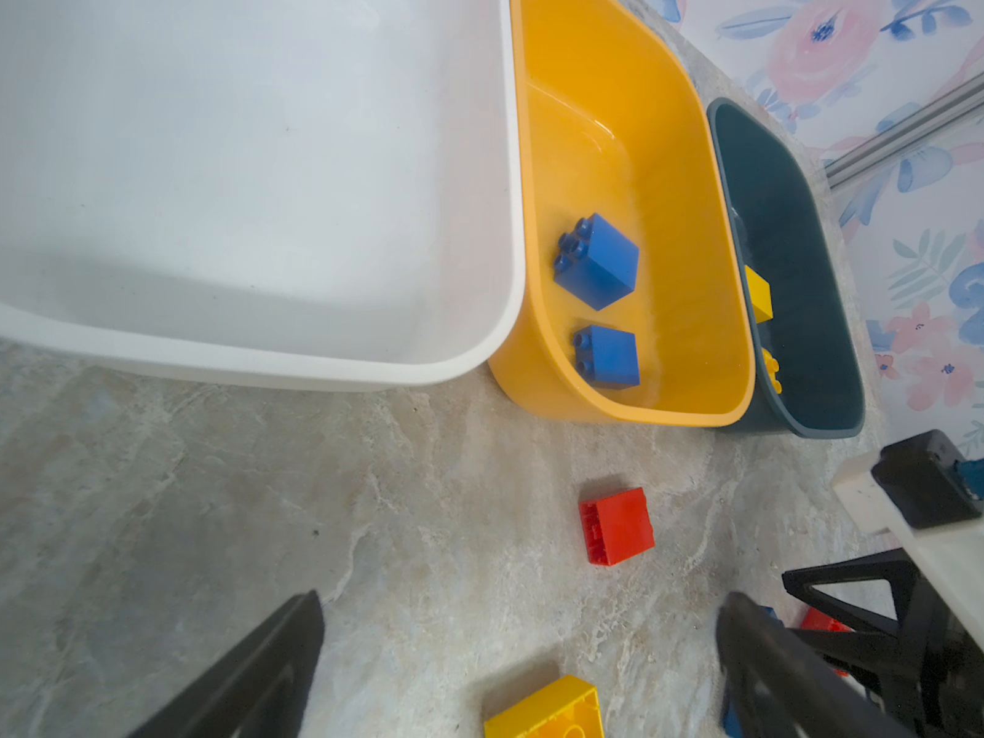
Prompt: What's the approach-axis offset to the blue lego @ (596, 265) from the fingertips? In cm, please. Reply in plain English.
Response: The along-axis distance from the fingertips to the blue lego @ (596, 265) works out to 17.7 cm.

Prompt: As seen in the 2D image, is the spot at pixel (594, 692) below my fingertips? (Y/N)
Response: Y.

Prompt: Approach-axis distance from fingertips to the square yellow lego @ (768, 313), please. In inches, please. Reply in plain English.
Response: The axial distance from the jaws to the square yellow lego @ (768, 313) is 10.5 in.

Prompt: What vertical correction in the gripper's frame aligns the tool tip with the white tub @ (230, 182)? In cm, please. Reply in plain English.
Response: The gripper's vertical error to the white tub @ (230, 182), expressed in its own frame, is 7.9 cm up.

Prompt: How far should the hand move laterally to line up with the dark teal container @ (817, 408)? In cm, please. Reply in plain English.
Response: Lining my fingers up with the dark teal container @ (817, 408) takes a sideways move of 25.6 cm to the right.

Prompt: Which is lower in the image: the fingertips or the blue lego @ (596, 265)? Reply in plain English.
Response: In the image, the fingertips appear lower than the blue lego @ (596, 265).

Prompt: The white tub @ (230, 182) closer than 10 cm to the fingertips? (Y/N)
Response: N

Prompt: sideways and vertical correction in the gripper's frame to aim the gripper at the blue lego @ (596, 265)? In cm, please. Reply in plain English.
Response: To line the gripper up with the blue lego @ (596, 265) in its own frame, it should move 4.7 cm to the right and 3.5 cm up.

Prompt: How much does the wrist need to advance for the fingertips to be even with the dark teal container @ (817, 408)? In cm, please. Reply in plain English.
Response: Depth-wise, along the approach, the dark teal container @ (817, 408) lies in front of the fingers by 23.6 cm.

